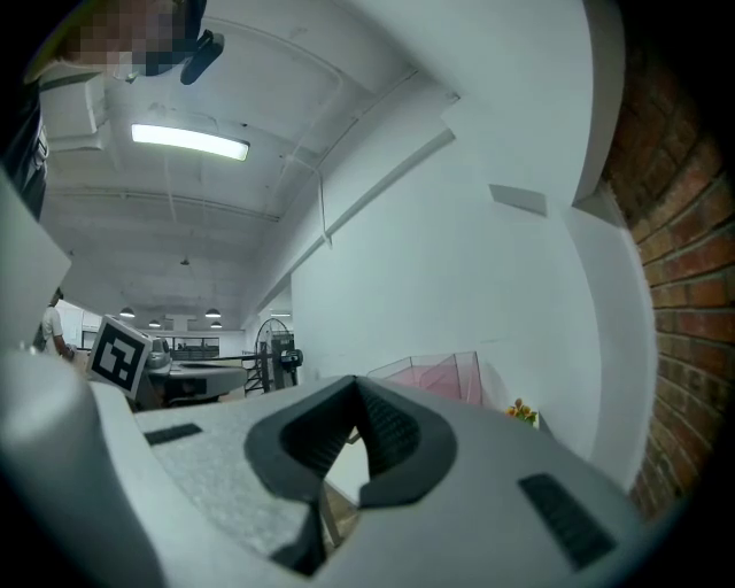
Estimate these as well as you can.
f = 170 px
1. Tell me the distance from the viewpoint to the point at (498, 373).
Roughly 0.55 metres.
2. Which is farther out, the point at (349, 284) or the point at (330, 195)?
The point at (330, 195).
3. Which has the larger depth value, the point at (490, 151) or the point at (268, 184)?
The point at (268, 184).
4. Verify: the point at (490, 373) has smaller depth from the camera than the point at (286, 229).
Yep.
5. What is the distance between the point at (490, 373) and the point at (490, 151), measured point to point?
Roughly 1.02 metres.
